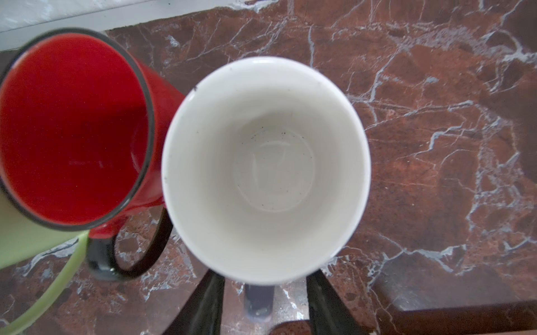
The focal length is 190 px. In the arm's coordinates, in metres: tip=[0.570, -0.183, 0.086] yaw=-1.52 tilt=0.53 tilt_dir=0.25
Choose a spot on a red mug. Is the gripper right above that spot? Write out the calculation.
Red mug: pixel (77, 91)
Where the gripper would land: (265, 275)
Error right in the image ≈ -0.113 m
Error up in the image ≈ 0.094 m
Image right, in the arm's axes = (cos(yaw), sin(yaw)) = (cos(-1.52), sin(-1.52)) = (0.051, -0.999)
Image up, in the arm's axes = (-sin(yaw), cos(yaw)) = (0.999, 0.051)
Move = error right × image right + error up × image up = -0.113 × (0.051, -0.999) + 0.094 × (0.999, 0.051) = (0.088, 0.118) m
Target = tip + move = (0.570, -0.183) + (0.088, 0.118) = (0.658, -0.065) m
Length of the move = √(0.088² + 0.118²) = 0.147 m
Lined up (within 0.02 m)? 0.147 ≥ 0.02, so no
